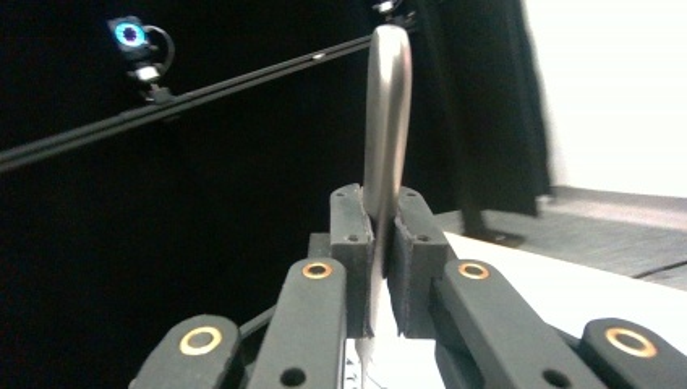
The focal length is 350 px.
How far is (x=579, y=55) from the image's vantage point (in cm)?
152.8

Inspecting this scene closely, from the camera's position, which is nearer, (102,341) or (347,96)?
(102,341)

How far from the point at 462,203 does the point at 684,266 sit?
78.4 centimetres

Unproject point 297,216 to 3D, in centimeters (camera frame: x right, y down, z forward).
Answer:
(-17.2, 8.4, 133.3)

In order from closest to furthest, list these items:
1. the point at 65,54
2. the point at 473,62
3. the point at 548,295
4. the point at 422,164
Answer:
the point at 548,295 → the point at 65,54 → the point at 473,62 → the point at 422,164

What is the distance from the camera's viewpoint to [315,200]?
137.0cm

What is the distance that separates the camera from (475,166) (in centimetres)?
156.9

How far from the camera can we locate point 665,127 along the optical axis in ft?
4.600

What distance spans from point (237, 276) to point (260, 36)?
32.40 inches

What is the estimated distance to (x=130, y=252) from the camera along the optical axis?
1033 millimetres

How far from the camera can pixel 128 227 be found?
1027 mm

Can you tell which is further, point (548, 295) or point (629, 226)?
point (629, 226)

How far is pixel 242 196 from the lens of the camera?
1209mm

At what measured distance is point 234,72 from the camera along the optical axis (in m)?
1.158

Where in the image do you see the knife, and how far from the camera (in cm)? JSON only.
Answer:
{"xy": [386, 122], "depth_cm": 8.0}

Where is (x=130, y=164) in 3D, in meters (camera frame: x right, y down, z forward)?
(-0.616, -0.085, 1.015)

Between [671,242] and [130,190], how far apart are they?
190.3 cm

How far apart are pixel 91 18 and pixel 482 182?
1519mm
